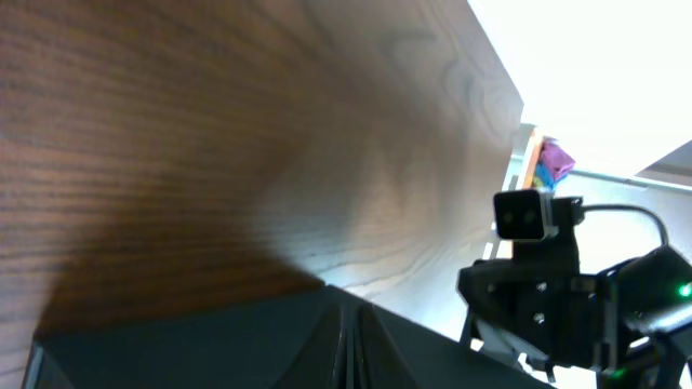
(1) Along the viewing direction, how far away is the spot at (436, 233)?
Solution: The z-distance from the camera to the spot at (436, 233) is 21.3 in.
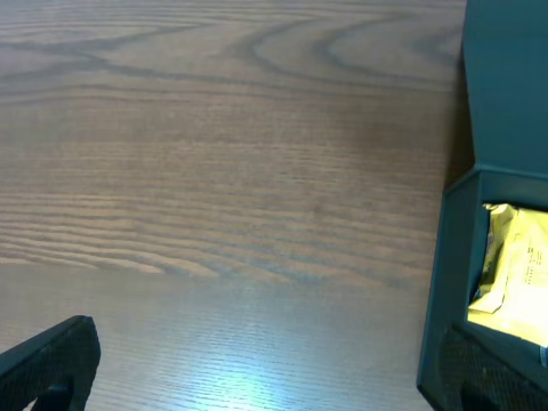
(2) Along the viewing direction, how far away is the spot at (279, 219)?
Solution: The z-distance from the camera to the spot at (279, 219) is 14.8 in.
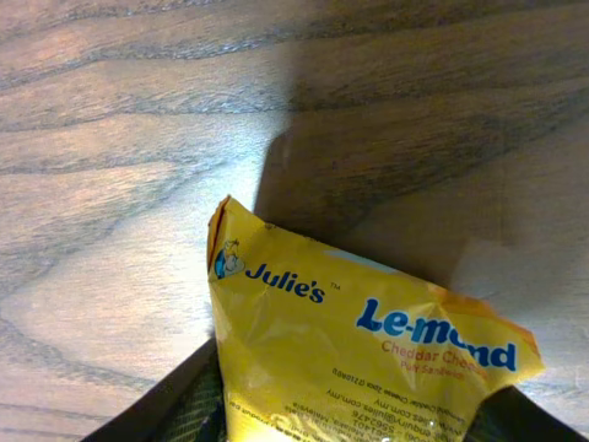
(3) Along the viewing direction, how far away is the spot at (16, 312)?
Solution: The z-distance from the camera to the spot at (16, 312) is 5.1 in.
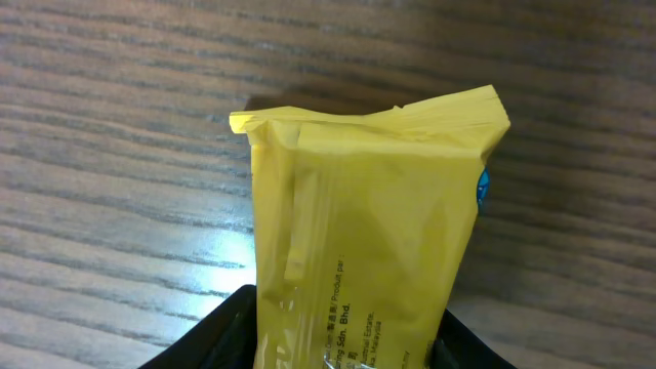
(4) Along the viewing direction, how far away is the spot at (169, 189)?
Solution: The z-distance from the camera to the spot at (169, 189) is 3.8 in.
